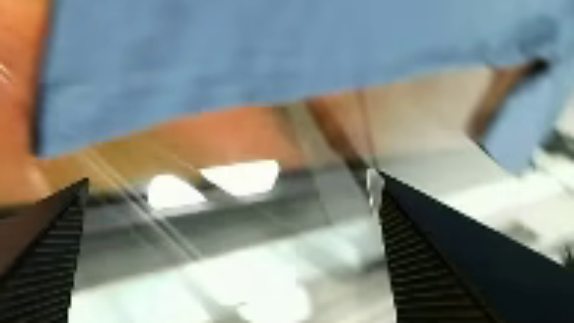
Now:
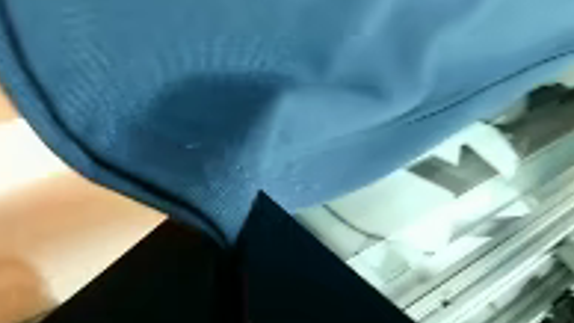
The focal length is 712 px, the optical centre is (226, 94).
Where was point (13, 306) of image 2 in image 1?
[9, 179]
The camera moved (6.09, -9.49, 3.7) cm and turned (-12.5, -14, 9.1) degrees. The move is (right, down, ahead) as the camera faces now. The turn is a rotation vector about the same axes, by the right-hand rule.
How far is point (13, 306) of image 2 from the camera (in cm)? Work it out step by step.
Same point in image 1: (9, 179)
Lens distortion: small
Corrected for the turn = (9, 179) rotated by (12.5, 14, -9.1) degrees = (193, 41)
Parallax in y = 41 - 306 = -265 px
Pixels from centre = 41 - 94 = -53 px
Depth = (focal length × move down - pixels from centre × move ahead) / parallax = (712 × (-9.49) - (-53) × 3.7) / (-265) = (-6756.88 - (-196.1)) / (-265) = -6560.78 / (-265) = 24.8 cm
